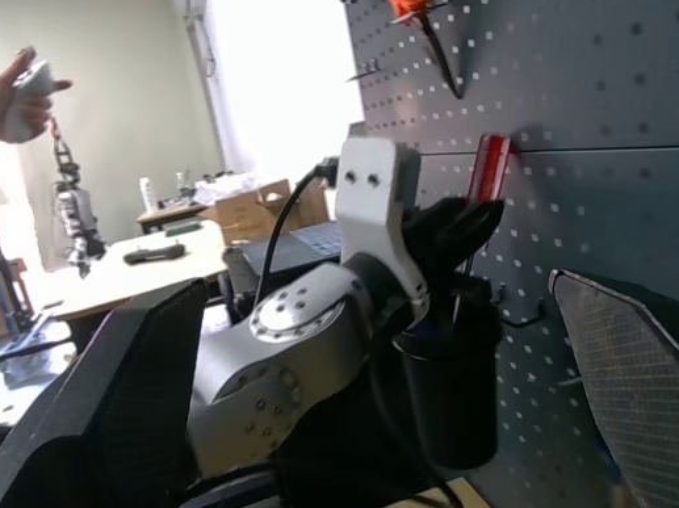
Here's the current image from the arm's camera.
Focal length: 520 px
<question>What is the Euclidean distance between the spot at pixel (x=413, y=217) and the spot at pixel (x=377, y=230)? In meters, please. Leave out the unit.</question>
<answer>0.042</answer>
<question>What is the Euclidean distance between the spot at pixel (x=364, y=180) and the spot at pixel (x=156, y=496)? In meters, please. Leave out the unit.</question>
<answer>0.221</answer>
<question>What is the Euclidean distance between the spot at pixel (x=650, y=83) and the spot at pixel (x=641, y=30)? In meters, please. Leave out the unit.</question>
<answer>0.024</answer>
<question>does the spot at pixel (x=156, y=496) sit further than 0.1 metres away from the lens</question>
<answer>No</answer>
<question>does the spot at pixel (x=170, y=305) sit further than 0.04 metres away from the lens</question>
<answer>Yes</answer>
